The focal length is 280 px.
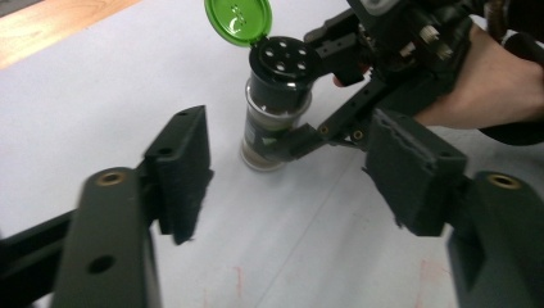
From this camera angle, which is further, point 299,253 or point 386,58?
point 299,253

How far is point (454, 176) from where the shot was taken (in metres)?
0.077

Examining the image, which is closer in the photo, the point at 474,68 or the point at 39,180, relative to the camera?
the point at 474,68

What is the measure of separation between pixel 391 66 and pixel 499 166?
205 mm

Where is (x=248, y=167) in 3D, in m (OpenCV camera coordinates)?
(-0.020, 0.011, 0.233)

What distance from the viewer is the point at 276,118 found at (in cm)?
16.9

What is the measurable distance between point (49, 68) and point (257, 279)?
0.263 m

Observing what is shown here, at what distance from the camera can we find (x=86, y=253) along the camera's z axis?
0.178ft

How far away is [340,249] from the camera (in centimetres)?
20.9

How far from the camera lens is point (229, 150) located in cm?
23.8

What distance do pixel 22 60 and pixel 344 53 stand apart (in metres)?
0.287

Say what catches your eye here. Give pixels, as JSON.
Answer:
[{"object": "small clear glass spice jar", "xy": [276, 121]}]

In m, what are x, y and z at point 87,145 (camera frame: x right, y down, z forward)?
(-0.148, -0.007, 0.222)

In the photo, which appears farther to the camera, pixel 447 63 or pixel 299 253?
pixel 299 253

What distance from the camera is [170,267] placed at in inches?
7.34

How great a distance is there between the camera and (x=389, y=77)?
0.157 metres

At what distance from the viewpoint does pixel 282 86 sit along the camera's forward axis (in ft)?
0.481

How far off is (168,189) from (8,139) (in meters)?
0.225
